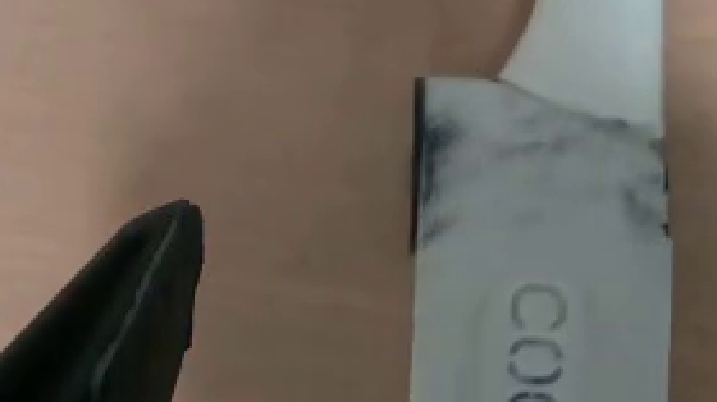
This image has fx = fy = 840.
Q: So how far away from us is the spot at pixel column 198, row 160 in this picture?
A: 6.9 inches
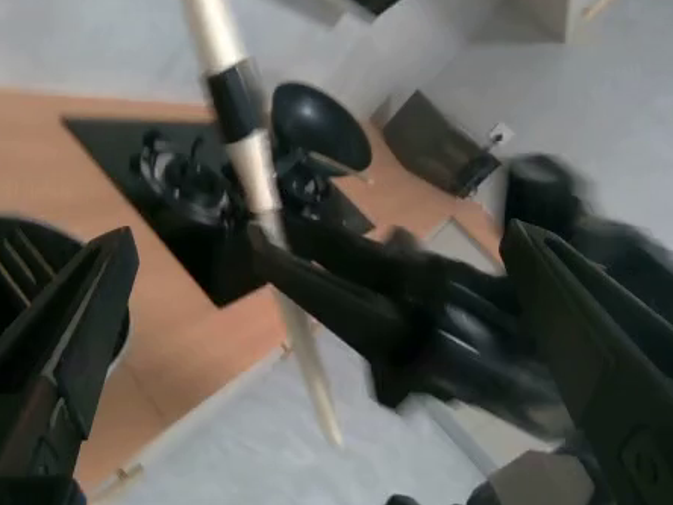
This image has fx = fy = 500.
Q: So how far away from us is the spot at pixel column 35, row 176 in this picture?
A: 25.4 inches
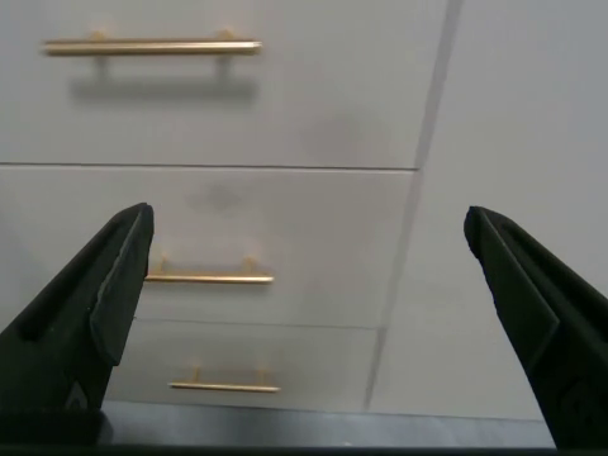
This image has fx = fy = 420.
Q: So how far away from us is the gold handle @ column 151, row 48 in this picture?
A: 10.6 inches
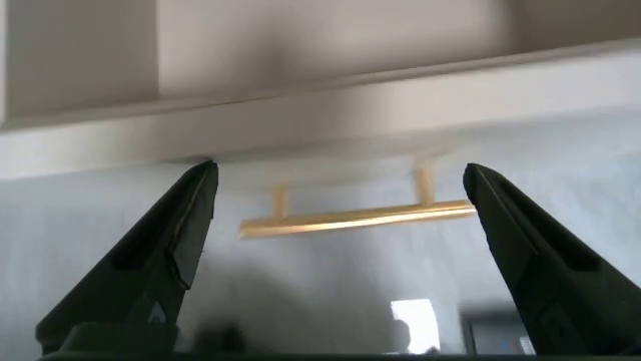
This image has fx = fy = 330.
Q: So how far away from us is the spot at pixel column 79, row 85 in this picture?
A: 7.8 inches
